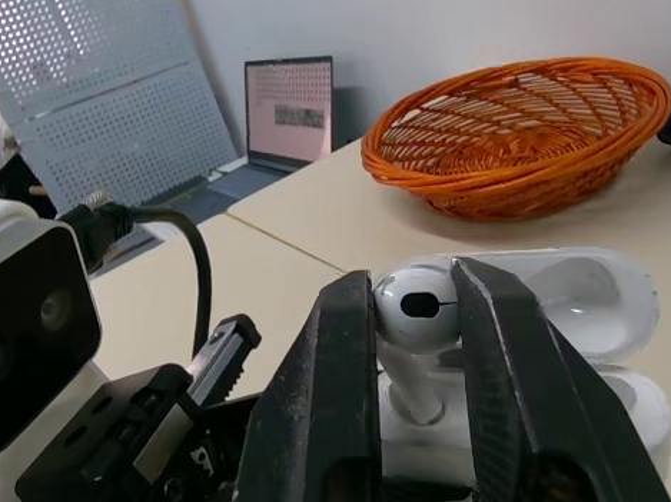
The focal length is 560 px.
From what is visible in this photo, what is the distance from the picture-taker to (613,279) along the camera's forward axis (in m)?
0.101

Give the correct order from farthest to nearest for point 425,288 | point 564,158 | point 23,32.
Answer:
point 23,32 > point 564,158 > point 425,288

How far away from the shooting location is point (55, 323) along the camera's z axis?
133 mm

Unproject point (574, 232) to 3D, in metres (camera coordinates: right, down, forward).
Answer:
(0.199, -0.016, 0.452)

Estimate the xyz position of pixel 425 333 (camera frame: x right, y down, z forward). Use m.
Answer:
(0.015, 0.014, 0.092)

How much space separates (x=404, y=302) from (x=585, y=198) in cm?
44.4

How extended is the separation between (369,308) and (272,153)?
41.30 inches

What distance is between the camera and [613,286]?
0.101 meters

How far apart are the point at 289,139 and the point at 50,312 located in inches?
37.08

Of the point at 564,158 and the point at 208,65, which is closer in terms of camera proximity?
the point at 564,158

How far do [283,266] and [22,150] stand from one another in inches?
40.80

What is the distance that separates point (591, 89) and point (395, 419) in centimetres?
56.1

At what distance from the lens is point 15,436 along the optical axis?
125mm

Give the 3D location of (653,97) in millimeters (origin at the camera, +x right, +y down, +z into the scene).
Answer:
(285, -137, 474)

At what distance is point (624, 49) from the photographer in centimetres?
58.1

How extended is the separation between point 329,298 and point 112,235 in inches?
4.17

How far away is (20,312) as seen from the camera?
0.409ft

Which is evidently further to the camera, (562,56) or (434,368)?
(562,56)

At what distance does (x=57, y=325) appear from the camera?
0.436 ft

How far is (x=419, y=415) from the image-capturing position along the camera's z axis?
108 millimetres

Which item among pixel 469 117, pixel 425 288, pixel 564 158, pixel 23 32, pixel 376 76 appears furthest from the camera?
pixel 23 32

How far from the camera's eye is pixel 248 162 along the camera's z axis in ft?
3.949

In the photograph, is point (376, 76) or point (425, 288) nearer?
point (425, 288)
